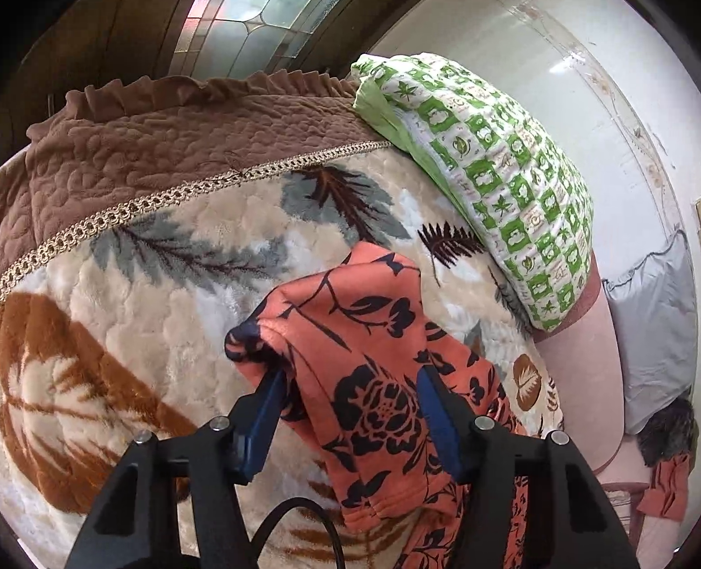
From this vantage point, how far off is the plush leaf-patterned blanket located at (165, 315)?
A. 7 centimetres B. 38 centimetres C. 21 centimetres D. 12 centimetres
D. 12 centimetres
Which is at a greater distance from the camera, point (142, 206) or point (254, 202)?
A. point (254, 202) B. point (142, 206)
A. point (254, 202)
Of the two, point (561, 378) and point (338, 528), which one is farther back?
A. point (338, 528) B. point (561, 378)
B. point (561, 378)
If I drew a straight line from the plush leaf-patterned blanket located at (165, 315) to point (254, 202), how long would it be?
A. 6 centimetres B. 3 centimetres C. 10 centimetres D. 2 centimetres
C. 10 centimetres
Can you tell how far point (186, 151) is from the camera?
A. 8 centimetres B. 16 centimetres
B. 16 centimetres
Work out how far point (430, 192) is from the camera's viewpoint.
A. 35 centimetres B. 21 centimetres
A. 35 centimetres
Checking: how far is point (243, 166) from my camera right now?
A. 50 centimetres B. 80 centimetres C. 31 centimetres D. 19 centimetres
D. 19 centimetres
